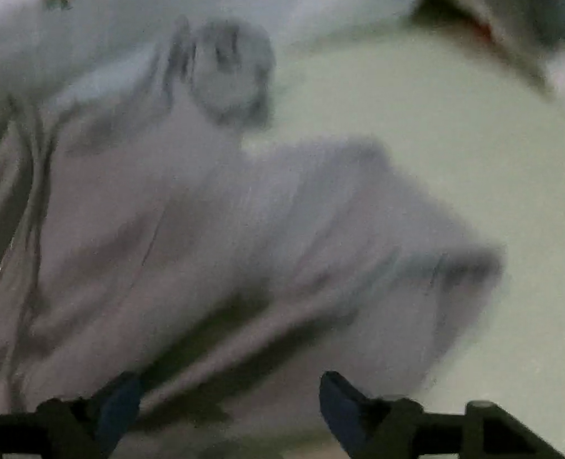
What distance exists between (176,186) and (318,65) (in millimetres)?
246

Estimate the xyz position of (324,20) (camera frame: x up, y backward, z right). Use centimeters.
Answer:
(25.4, -45.7, 5.6)

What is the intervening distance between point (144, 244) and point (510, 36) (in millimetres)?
499

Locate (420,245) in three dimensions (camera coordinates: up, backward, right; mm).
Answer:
(-8, -235, 82)

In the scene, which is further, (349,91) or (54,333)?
(349,91)

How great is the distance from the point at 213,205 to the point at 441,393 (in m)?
0.165

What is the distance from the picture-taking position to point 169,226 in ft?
0.790

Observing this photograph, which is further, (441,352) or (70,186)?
(70,186)

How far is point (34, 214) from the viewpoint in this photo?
0.244 m

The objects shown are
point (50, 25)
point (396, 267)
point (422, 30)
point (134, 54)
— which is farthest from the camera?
point (422, 30)

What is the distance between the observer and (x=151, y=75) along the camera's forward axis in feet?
1.102

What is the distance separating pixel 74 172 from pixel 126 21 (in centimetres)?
19.7

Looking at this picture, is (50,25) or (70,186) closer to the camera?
(70,186)

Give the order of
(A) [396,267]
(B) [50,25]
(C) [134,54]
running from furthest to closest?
(C) [134,54] → (B) [50,25] → (A) [396,267]

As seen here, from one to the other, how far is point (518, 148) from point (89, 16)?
0.412 m

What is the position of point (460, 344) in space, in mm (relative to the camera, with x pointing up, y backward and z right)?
(-57, -197, 95)

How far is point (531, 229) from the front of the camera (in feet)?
0.819

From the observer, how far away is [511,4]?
401 millimetres

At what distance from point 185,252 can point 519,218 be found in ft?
0.737

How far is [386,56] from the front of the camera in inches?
17.25

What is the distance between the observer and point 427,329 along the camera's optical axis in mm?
203

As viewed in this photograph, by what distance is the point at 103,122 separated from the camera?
0.308 metres

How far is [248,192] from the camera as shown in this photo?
0.822 feet
